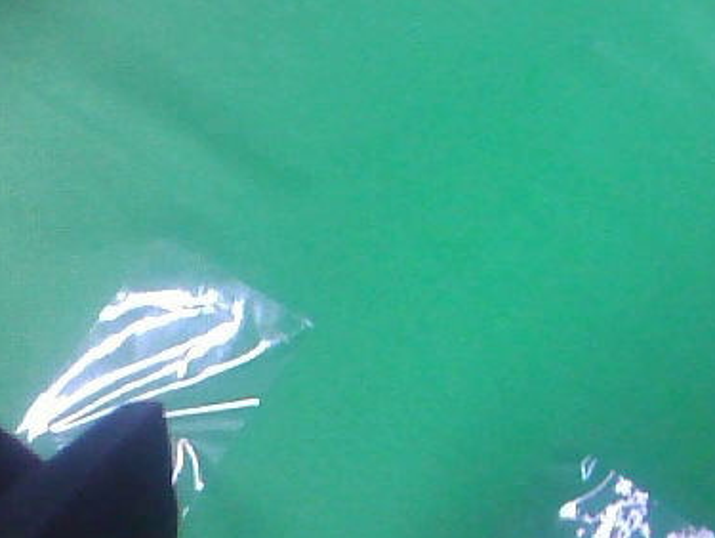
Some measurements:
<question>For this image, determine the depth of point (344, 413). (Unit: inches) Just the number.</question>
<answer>12.6</answer>
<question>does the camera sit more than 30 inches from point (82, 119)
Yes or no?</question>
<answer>No</answer>
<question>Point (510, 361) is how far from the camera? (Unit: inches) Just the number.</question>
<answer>12.7</answer>
